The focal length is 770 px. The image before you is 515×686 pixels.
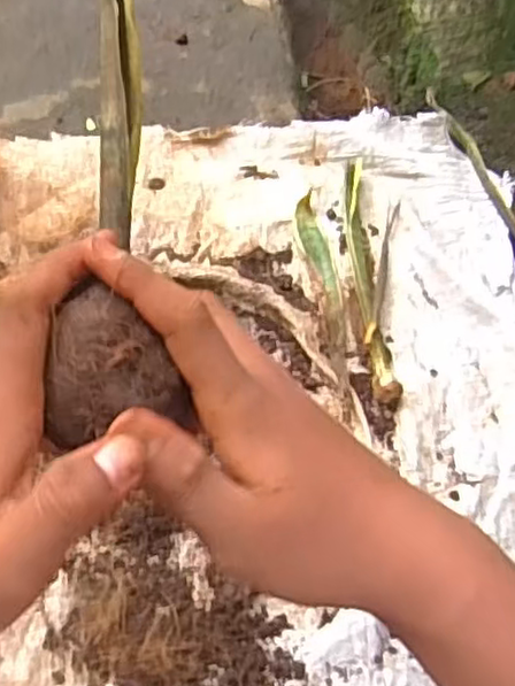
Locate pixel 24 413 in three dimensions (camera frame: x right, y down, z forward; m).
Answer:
(-0.078, 0.023, 0.259)

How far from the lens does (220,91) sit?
3.287ft

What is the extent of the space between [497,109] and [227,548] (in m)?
0.940

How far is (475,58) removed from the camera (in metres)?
1.076

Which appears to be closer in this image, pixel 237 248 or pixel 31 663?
pixel 31 663

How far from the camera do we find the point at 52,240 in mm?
891

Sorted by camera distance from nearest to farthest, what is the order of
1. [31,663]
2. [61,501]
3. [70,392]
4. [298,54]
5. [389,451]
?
1. [61,501]
2. [70,392]
3. [31,663]
4. [389,451]
5. [298,54]

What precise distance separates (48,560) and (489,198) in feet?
2.742

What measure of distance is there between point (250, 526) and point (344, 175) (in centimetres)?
74.5

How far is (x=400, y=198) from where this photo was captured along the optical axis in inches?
37.50

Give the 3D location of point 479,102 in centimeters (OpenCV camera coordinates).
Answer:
(31.1, -33.7, 105.1)

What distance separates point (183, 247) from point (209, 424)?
65.7 centimetres

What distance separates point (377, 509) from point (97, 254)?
0.437 feet

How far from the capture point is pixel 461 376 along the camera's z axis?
887 mm

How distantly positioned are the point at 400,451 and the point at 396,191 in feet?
1.073

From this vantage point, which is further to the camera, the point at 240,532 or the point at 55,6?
the point at 55,6

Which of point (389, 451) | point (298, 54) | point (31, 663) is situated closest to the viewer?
point (31, 663)

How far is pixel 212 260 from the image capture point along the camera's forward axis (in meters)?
0.906

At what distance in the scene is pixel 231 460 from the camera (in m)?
0.269

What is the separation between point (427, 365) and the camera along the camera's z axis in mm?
886

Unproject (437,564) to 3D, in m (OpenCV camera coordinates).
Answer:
(0.061, 0.075, 0.275)

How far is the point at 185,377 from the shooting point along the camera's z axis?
270 millimetres

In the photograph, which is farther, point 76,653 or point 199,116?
point 199,116
